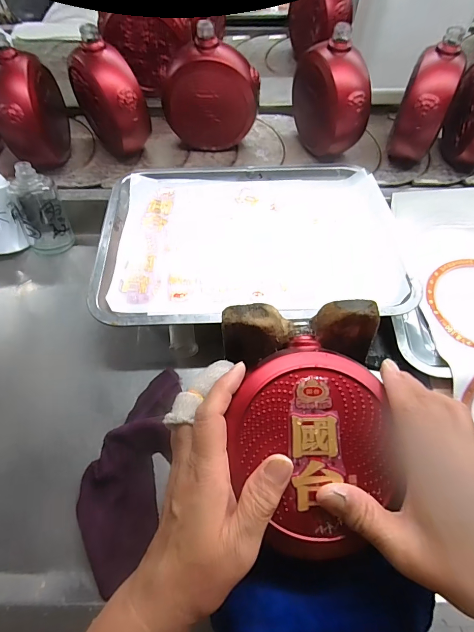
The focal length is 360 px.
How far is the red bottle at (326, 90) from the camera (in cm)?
52.0
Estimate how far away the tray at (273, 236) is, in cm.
43.6
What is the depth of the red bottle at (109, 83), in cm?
51.7
